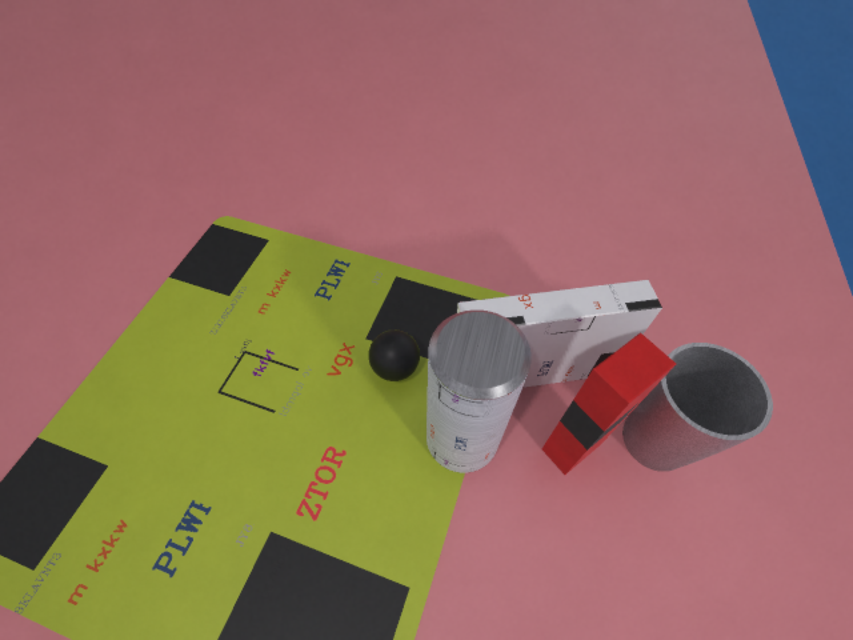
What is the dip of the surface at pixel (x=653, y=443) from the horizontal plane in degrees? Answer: 84
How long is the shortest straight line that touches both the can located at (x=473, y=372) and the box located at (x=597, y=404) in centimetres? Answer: 3.2
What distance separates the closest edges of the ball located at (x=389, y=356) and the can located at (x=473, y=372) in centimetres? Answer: 3.2
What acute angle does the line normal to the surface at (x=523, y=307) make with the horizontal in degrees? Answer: 90
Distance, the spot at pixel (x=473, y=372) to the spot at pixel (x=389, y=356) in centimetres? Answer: 12.5
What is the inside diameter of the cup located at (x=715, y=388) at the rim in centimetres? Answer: 5.8
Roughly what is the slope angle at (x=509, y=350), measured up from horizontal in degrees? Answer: 0
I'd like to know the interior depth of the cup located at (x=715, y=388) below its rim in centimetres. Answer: 8.7
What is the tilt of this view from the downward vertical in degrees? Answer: 33
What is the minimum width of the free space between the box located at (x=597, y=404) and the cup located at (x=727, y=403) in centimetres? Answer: 1.1
